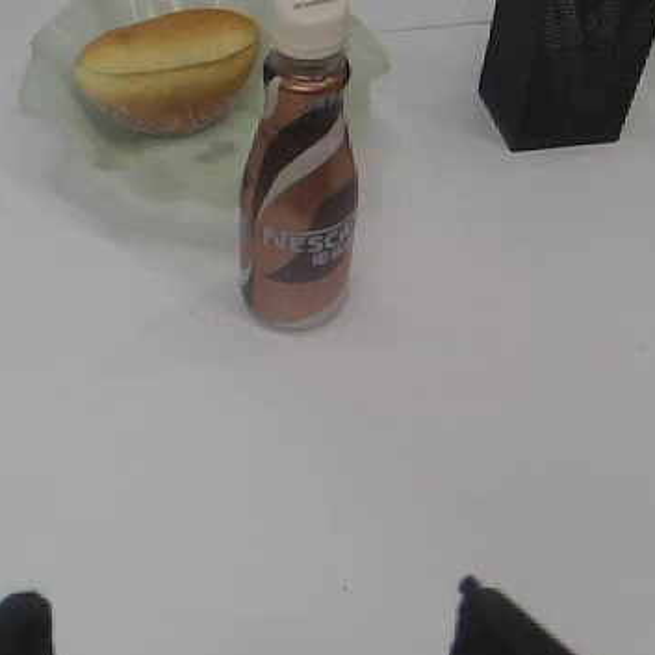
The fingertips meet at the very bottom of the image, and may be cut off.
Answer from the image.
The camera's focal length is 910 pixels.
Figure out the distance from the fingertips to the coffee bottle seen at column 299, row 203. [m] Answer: 0.327 metres
